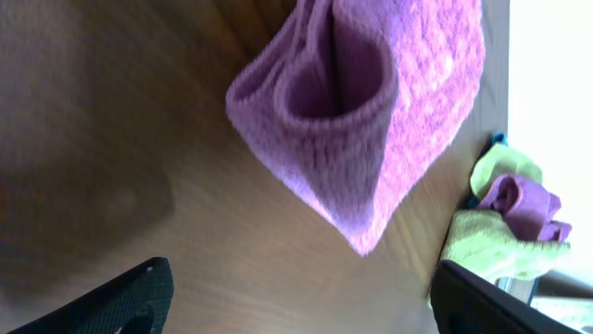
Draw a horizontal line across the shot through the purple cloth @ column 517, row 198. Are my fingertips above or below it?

below

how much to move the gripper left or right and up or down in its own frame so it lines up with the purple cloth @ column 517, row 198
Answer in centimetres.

right: 30.7 cm; down: 15.1 cm

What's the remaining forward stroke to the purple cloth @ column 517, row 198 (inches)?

11.3 in

